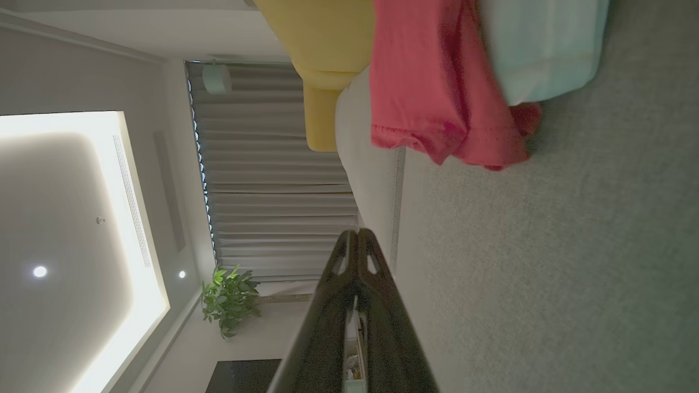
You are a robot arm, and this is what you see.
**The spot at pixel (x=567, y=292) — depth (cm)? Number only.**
12.2

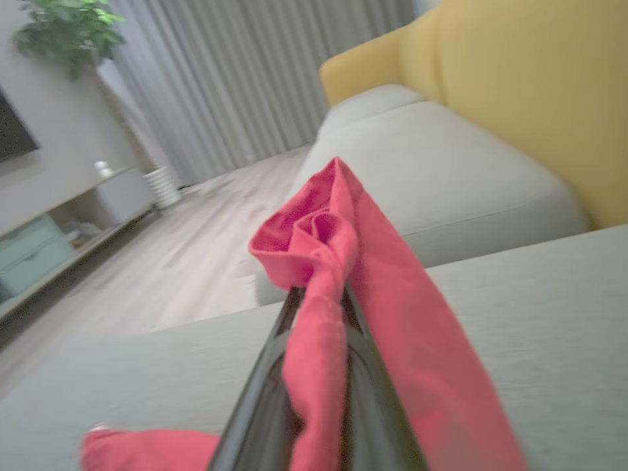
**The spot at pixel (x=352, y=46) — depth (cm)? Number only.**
317.7

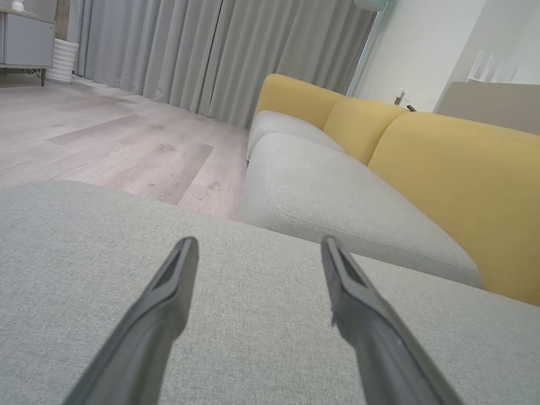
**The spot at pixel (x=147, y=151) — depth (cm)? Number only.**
178.7

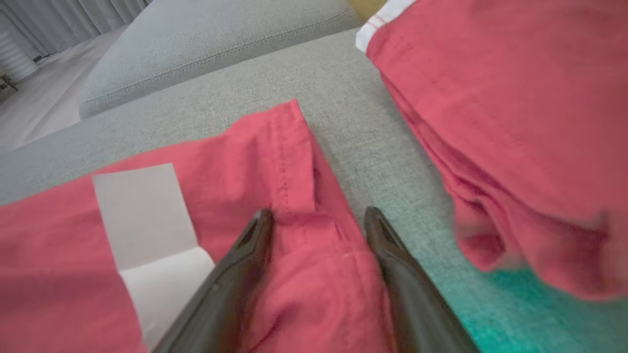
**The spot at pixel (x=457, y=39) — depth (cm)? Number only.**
9.8

